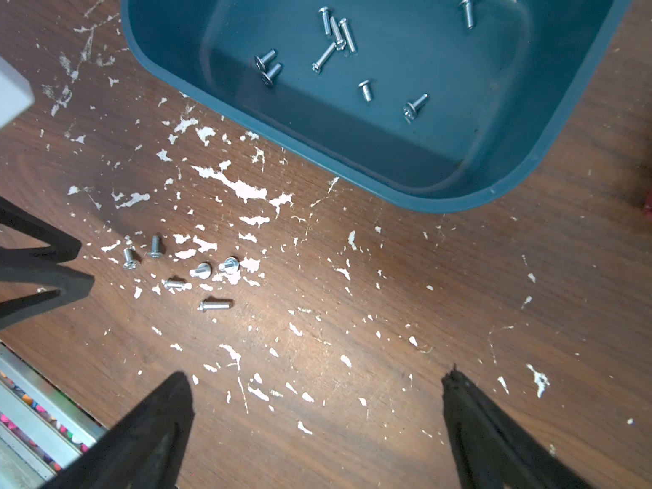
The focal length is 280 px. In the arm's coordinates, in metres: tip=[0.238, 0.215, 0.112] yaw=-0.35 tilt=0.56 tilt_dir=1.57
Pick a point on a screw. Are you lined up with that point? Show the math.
Screw: pixel (318, 63)
Going straight down, the gripper lands at: (347, 317)
Gap right in the picture ≈ -0.020 m
Gap up in the picture ≈ 0.169 m
Picture right, in the arm's axes = (cos(yaw), sin(yaw)) = (cos(-0.35), sin(-0.35)) = (0.939, -0.343)
Picture up, in the arm's axes = (-sin(yaw), cos(yaw)) = (0.343, 0.939)
Move = gap right × picture right + gap up × picture up = -0.020 × (0.939, -0.343) + 0.169 × (0.343, 0.939) = (0.039, 0.166) m
Goal = tip + move = (0.238, 0.215) + (0.039, 0.166) = (0.277, 0.381) m
Length of the move = √(0.039² + 0.166²) = 0.171 m
Lined up (within 0.02 m)? 0.171 ≥ 0.02, so no
